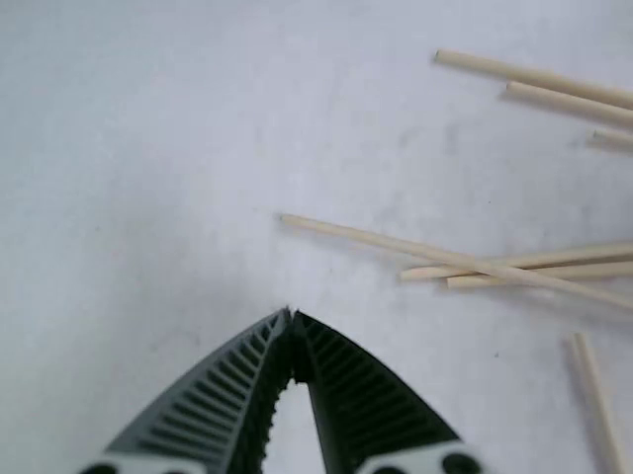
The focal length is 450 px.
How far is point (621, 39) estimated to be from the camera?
197 millimetres

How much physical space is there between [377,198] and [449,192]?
3.1 cm

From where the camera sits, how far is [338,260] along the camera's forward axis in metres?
0.191

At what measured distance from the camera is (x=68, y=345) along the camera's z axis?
0.623 ft

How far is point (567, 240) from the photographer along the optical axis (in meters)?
0.181

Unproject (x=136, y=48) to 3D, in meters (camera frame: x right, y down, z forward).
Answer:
(-0.084, -0.091, 0.225)

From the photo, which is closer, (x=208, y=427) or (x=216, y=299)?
(x=208, y=427)

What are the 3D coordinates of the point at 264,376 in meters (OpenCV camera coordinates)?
(-0.010, 0.034, 0.104)

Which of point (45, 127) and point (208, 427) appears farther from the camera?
point (45, 127)

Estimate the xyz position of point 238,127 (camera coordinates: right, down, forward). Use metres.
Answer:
(-0.031, -0.047, 0.206)

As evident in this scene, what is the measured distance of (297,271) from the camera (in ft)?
0.630

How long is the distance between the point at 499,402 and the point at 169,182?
0.163m

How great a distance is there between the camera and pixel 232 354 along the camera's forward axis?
110 mm

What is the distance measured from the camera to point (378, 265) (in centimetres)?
18.8

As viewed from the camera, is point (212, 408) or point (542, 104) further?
point (542, 104)

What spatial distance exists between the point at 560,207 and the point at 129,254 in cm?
18.3

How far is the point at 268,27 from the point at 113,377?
17.3cm

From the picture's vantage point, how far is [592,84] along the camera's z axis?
0.634 ft

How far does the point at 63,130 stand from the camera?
0.218m

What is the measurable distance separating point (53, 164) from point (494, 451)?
0.738 ft

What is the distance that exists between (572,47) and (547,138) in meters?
0.046
